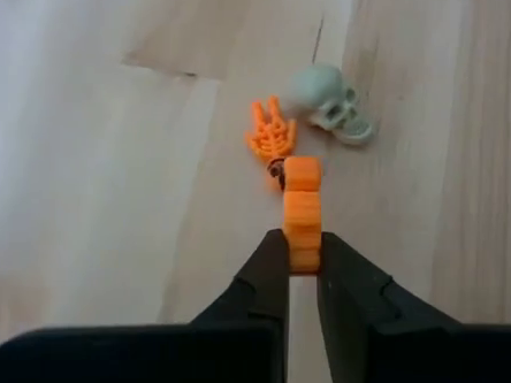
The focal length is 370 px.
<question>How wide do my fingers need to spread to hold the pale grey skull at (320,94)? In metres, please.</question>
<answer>roughly 0.018 metres</answer>
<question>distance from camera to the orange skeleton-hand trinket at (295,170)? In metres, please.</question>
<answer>roughly 0.108 metres</answer>
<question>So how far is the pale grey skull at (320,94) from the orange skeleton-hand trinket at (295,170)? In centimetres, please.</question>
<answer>roughly 3.3 centimetres</answer>
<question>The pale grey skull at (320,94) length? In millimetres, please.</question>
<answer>roughly 34 millimetres</answer>
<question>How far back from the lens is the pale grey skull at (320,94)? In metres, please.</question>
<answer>roughly 0.126 metres</answer>
